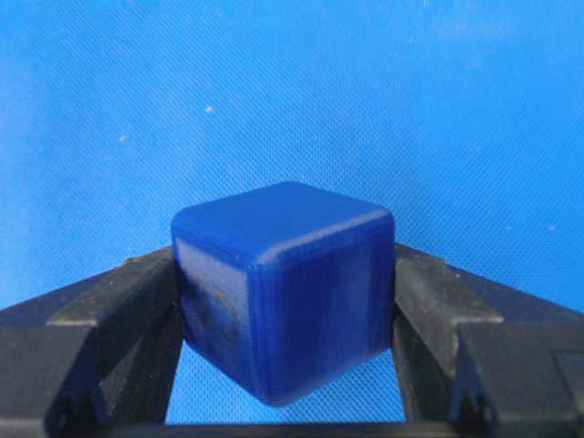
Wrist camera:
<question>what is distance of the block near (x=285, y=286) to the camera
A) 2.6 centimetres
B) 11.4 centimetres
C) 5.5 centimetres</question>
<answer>B</answer>
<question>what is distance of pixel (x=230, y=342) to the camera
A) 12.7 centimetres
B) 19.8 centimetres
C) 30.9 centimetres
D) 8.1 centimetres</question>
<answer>A</answer>
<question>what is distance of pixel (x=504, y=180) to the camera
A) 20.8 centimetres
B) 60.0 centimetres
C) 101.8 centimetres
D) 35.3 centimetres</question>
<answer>A</answer>
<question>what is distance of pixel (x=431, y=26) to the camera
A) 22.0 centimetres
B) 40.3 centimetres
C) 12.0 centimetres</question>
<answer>A</answer>
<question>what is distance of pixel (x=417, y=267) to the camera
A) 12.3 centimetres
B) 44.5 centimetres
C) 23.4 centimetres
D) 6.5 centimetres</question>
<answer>A</answer>
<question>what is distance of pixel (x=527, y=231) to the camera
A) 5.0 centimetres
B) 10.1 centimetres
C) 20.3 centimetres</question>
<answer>C</answer>
